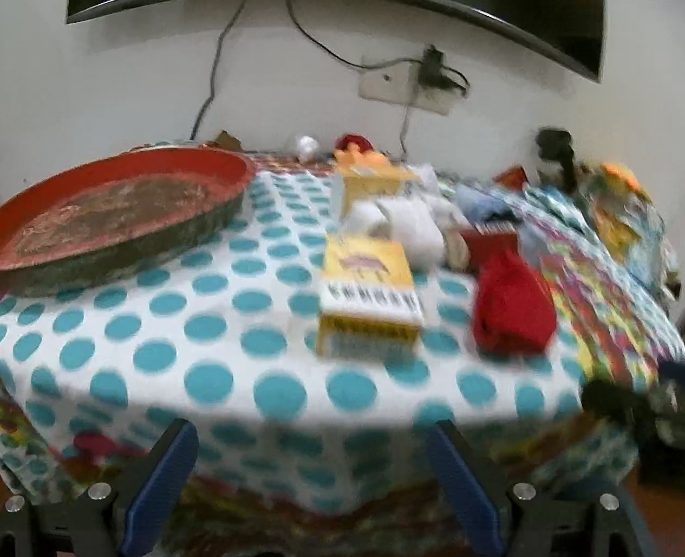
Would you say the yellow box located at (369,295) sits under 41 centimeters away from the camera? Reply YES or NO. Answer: YES
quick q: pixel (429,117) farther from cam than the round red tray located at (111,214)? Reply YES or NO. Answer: YES
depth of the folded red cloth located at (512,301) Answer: 18 centimeters
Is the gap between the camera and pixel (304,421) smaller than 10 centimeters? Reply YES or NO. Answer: NO
